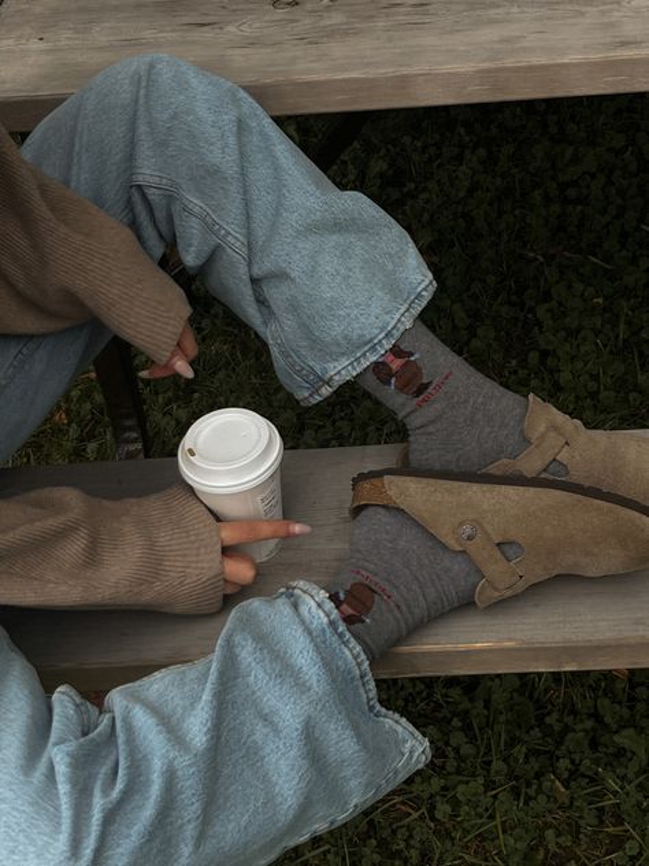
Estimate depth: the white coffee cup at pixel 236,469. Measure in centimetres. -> Approximately 147 centimetres
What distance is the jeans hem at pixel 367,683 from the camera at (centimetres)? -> Approximately 141 centimetres
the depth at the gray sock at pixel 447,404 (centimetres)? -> Approximately 152 centimetres
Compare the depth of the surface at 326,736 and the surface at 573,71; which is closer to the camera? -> The surface at 326,736
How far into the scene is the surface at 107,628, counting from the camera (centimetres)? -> Approximately 152 centimetres
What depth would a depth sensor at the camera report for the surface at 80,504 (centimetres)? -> Approximately 146 centimetres
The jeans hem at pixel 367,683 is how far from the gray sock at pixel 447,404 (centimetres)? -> Approximately 25 centimetres
